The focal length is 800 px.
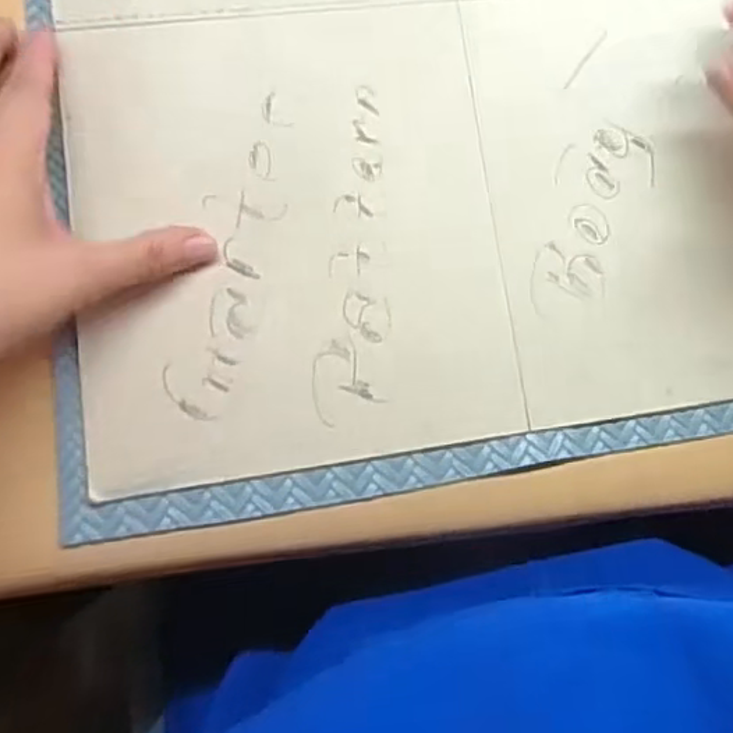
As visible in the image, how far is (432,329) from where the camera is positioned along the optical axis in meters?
0.35

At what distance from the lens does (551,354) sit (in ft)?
1.16

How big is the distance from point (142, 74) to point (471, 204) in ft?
0.53

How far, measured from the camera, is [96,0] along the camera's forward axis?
36.3cm

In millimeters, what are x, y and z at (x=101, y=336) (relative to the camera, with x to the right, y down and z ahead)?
(-109, -15, 353)

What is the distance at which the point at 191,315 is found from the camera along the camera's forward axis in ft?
1.16

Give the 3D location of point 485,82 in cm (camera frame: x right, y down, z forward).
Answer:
(5.7, -13.6, 36.3)

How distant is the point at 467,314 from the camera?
356 millimetres

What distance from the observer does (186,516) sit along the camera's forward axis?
1.143 feet

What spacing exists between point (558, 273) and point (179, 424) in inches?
7.01

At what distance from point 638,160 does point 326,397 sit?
0.18m

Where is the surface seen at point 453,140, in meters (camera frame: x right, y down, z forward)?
(0.042, -0.107, 0.362)

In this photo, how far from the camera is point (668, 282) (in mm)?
355

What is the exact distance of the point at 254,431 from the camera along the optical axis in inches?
13.80

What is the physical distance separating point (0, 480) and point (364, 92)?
22.3 centimetres

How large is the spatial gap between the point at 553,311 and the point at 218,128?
0.17m

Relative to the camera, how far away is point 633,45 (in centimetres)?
36.4
